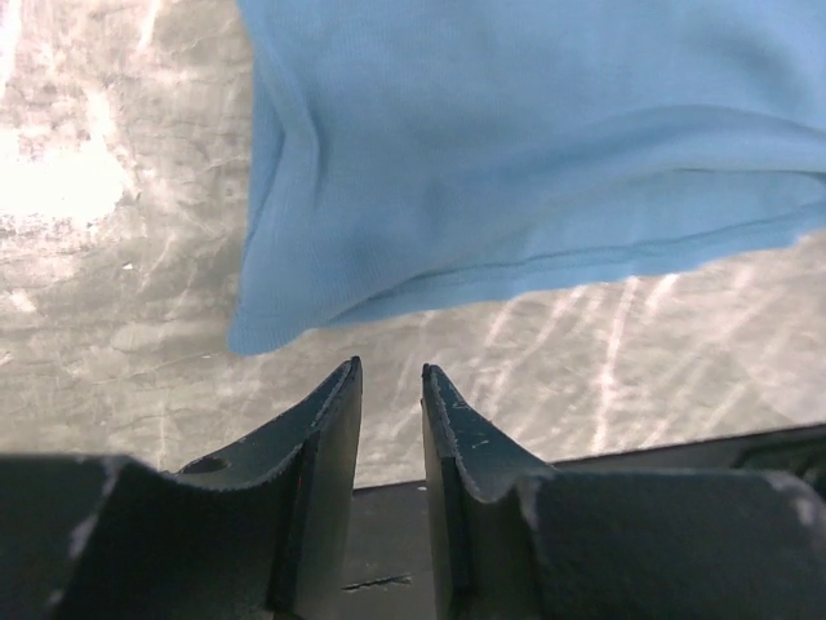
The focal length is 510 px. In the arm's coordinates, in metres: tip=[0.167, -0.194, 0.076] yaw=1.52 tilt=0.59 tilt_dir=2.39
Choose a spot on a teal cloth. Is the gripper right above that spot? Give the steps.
Teal cloth: at (454, 151)
Spot straight below the gripper: (333, 292)
Offset right in the image ≈ 0.050 m
Offset up in the image ≈ 0.053 m
Image right, in the arm's axes = (cos(yaw), sin(yaw)) = (cos(1.52), sin(1.52)) = (0.051, 0.999)
Image up, in the arm's axes = (-sin(yaw), cos(yaw)) = (-0.999, 0.051)
Move = offset right * image right + offset up * image up = 0.050 * (0.051, 0.999) + 0.053 * (-0.999, 0.051) = (-0.050, 0.053) m
Goal = tip + move = (0.167, -0.194) + (-0.050, 0.053) = (0.117, -0.141) m
Distance to move = sqrt((-0.050)^2 + 0.053^2) = 0.073 m
Lined up (within 0.02 m)? 0.073 >= 0.02, so no
